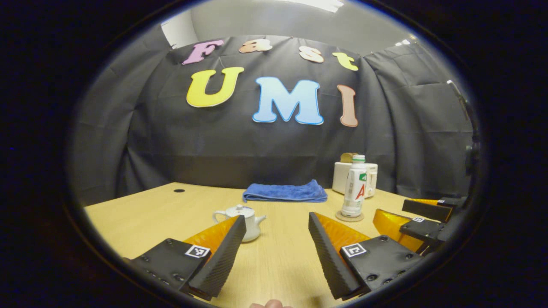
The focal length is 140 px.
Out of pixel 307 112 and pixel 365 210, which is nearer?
pixel 365 210

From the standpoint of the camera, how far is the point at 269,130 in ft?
2.29

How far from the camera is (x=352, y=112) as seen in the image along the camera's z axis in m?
0.74

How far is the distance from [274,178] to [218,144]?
0.35m

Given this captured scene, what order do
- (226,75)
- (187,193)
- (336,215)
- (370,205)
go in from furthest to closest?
(226,75) > (187,193) > (370,205) > (336,215)

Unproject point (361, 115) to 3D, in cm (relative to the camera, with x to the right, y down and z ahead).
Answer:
(58.0, -31.3, 74.6)

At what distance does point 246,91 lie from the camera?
700 millimetres

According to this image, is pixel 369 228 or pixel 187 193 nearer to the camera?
pixel 369 228

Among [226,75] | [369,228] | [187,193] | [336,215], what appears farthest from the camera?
[226,75]

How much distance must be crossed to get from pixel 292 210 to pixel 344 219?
0.611 ft

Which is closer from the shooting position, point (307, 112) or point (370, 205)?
point (370, 205)

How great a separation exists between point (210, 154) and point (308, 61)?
968 mm

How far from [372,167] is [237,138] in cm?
67.0

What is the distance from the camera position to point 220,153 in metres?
0.68

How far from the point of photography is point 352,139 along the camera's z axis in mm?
736

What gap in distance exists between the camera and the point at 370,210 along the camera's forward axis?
1.203 ft

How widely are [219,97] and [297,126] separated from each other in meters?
0.48

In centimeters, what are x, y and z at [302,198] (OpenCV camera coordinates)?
(11.6, 20.0, 53.7)

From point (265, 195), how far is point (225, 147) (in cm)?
34.7

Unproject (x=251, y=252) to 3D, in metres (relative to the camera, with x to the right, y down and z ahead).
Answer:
(-0.047, 0.220, 0.208)

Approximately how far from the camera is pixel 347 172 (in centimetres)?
57.7

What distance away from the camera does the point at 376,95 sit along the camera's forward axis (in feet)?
2.33

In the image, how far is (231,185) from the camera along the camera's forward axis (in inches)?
27.29
